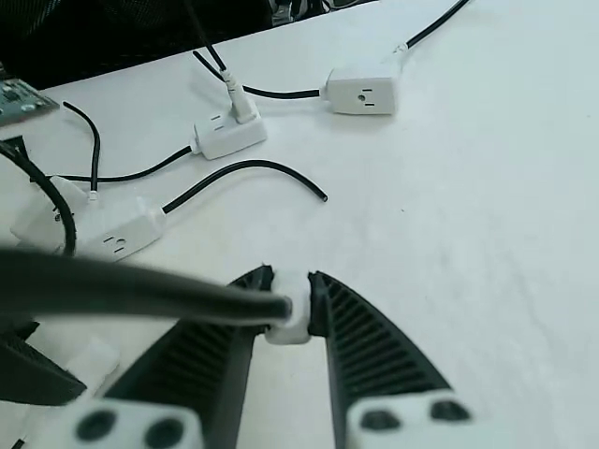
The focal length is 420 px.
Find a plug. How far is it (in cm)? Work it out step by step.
Pixel: (362, 89)
Endpoints: (324, 88), (397, 88)
Apparent span = 397 − 324 = 73 px
Physical span ≈ 4.6 cm
Distance from the camera = focal length × physical span ÷ apparent span = 420 × 4.6 ÷ 73 = 26.5 cm
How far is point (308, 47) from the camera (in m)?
0.335
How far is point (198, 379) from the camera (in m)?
0.088
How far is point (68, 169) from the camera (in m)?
0.330
